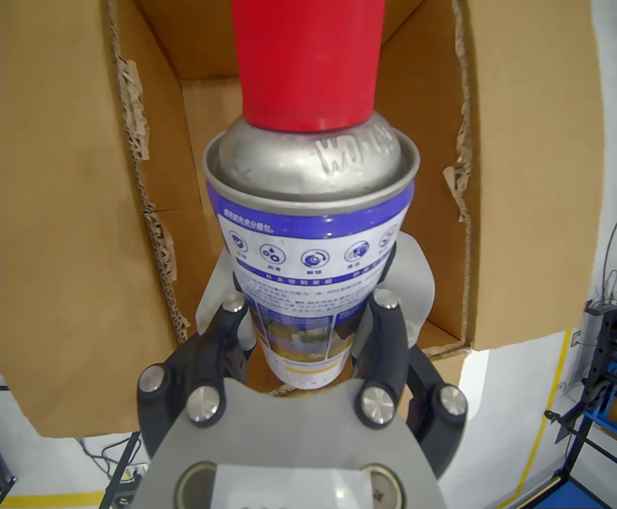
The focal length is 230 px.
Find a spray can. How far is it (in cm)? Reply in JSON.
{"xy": [309, 179], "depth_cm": 5.7}
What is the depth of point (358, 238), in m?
0.063
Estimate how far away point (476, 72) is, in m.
0.150
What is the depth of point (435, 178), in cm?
20.0
